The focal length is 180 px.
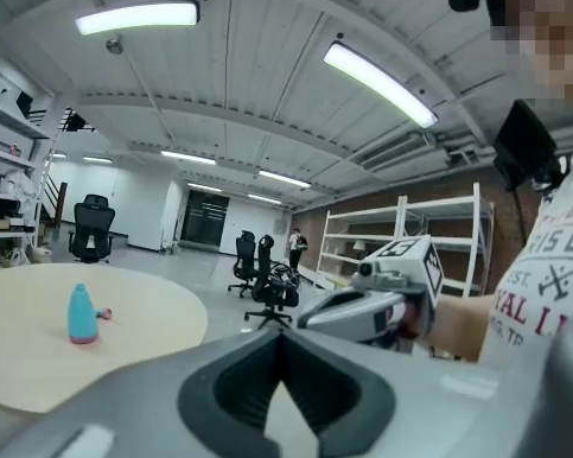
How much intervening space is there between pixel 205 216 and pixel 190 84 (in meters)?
4.051

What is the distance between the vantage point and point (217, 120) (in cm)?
241.2

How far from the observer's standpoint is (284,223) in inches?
232.38

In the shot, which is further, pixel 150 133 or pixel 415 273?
pixel 150 133

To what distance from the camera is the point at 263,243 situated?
7.403 ft

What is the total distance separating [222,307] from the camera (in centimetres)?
237.6

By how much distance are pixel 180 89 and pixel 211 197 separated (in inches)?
146.40

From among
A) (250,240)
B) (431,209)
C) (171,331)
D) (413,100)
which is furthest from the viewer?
(250,240)

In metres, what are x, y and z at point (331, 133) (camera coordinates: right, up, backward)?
(0.731, 1.538, -2.684)

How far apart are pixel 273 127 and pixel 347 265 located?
128.24 inches

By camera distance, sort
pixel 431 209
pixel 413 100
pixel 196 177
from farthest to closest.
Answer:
pixel 196 177
pixel 431 209
pixel 413 100

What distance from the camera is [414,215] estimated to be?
238.3 cm

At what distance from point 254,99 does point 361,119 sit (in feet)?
4.840

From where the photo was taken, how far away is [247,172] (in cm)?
447.4

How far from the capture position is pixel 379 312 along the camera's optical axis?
0.446ft

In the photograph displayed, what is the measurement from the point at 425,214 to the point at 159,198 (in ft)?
21.526

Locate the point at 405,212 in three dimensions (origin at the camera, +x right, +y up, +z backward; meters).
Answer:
(1.631, 0.236, -2.237)

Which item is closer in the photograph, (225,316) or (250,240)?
(225,316)

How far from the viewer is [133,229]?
457.3 cm

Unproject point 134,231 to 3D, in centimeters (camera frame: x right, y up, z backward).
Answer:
(-479.4, -3.1, -458.9)

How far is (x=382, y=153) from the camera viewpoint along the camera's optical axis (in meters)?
2.532

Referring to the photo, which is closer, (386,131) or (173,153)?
(386,131)

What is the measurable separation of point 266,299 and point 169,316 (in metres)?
1.601
